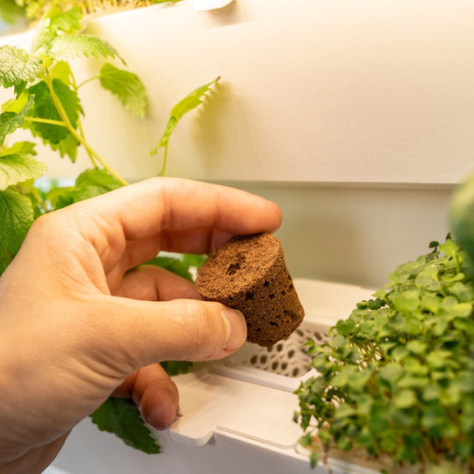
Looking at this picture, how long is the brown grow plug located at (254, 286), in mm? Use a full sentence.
Tip to tip, the brown grow plug located at (254, 286) measures about 40 millimetres.
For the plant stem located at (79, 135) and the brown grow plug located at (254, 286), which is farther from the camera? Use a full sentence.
Depth comparison of the plant stem located at (79, 135) and the brown grow plug located at (254, 286): the farther is the plant stem.
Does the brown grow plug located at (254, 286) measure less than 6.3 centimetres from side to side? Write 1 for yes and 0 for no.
1
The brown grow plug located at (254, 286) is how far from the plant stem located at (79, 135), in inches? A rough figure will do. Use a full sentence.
The straight-line distance between the plant stem located at (79, 135) and the brown grow plug located at (254, 286) is 4 inches.
